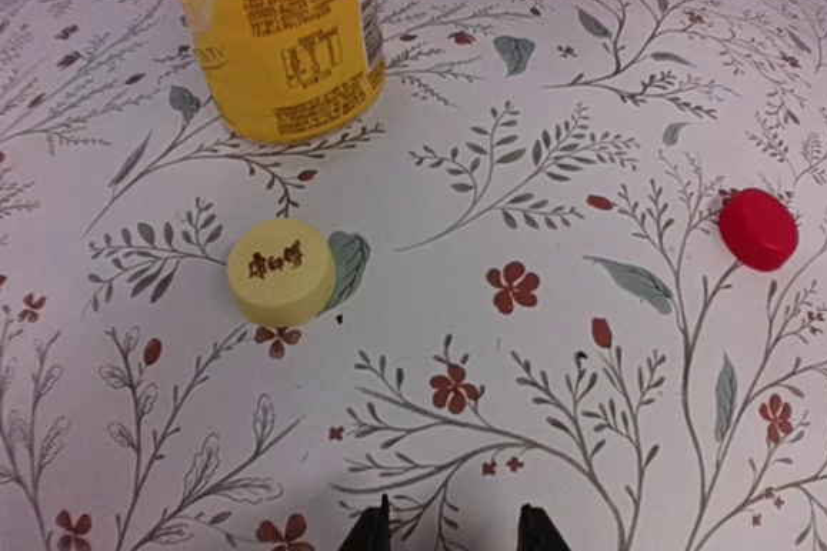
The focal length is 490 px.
(1) Working rightmost-first in the camera view, which should be grasped before the other, the red cap at (760,231) or the yellow cap at (280,266)?
Solution: The red cap.
(2) Measured horizontally, which is nearer the right border of the photo: the yellow cap at (280,266) or the red cap at (760,231)?
Solution: The red cap.
(3) If paint floods the photo upward from the bottom, does the yellow bottle at (283,24) stay clear of it longer than the red cap at (760,231)?
Solution: Yes.
